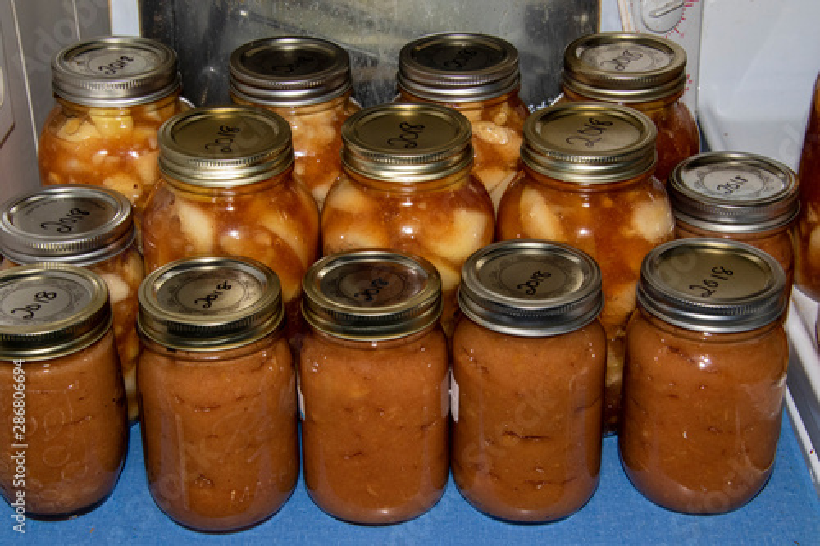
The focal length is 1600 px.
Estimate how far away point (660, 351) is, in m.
0.792
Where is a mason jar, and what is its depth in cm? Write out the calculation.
Position in the image: (592, 205)
Edges: (573, 104), (615, 428)
Apparent span = √((615 − 573)² + (428 − 104)²) = 327 px
Real span ≈ 17.1 cm
Depth = focal length × real span ÷ apparent span = 1600 × 17.1 ÷ 327 = 83.7 cm
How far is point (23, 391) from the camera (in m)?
0.781
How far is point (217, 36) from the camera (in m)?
1.013
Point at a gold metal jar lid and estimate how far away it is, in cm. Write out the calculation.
Position in the image: (210, 304)
Edges: (140, 309), (281, 297)
Apparent span = √((281 − 140)² + (309 − 297)²) = 142 px
Real span ≈ 6.9 cm
Depth = focal length × real span ÷ apparent span = 1600 × 6.9 ÷ 142 = 77.7 cm
